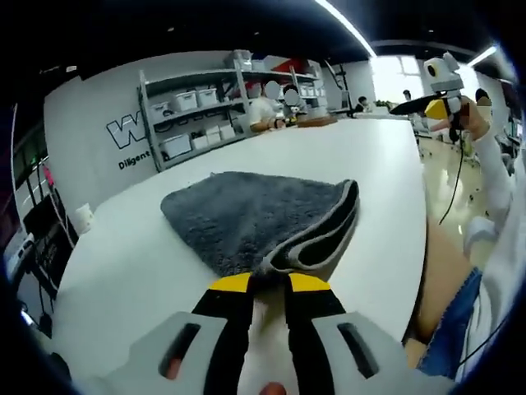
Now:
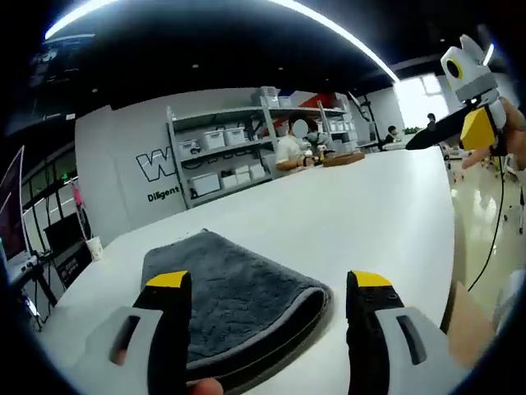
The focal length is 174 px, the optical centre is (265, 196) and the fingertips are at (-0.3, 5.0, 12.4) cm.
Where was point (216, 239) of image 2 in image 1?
[239, 173]
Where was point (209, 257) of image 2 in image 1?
[247, 185]
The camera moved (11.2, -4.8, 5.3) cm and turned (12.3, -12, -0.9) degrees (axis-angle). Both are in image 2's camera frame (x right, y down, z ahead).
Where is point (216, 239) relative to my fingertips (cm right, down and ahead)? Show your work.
Match in image 1: (239, 173)
Lens distortion: small
With the camera's turn undone = (239, 173) rotated by (-12.3, 12, 0.9) degrees = (276, 211)
Parallax in x = 276 − 216 = 60 px
Pixels from centre = 276 − 265 = 11 px
Depth = (focal length × move right − pixels from centre × move ahead) / parallax = (174 × 11.2 − 11 × 5.3) / 60 = (1948.8 − 58.3) / 60 = 1890.5 / 60 = 31.5 cm
Right of the camera ≈ -9.4 cm
Down from the camera ≈ 8.0 cm
From the fingertips = (right, down, depth) − fingertips = (-9.4, 8.0, 31.5) − (-0.3, 5.0, 12.4) = (-9.1, 3.0, 19.1) cm
Between the fingers? no
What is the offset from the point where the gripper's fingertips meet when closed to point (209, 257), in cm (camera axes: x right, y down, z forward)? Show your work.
Match in image 1: (247, 185)
Lens distortion: small
With the camera's turn undone = (247, 185) rotated by (-12.3, 12, 0.9) degrees = (284, 223)
Parallax in x = 284 − 209 = 75 px
Pixels from centre = 284 − 265 = 19 px
Depth = (focal length × move right − pixels from centre × move ahead) / parallax = (174 × 11.2 − 19 × 5.3) / 75 = (1948.8 − 100.7) / 75 = 1848.1 / 75 = 24.6 cm
Right of the camera ≈ -8.8 cm
Down from the camera ≈ 9.4 cm
From the fingertips = (right, down, depth) − fingertips = (-8.8, 9.4, 24.6) − (-0.3, 5.0, 12.4) = (-8.5, 4.4, 12.2) cm
Between the fingers? no
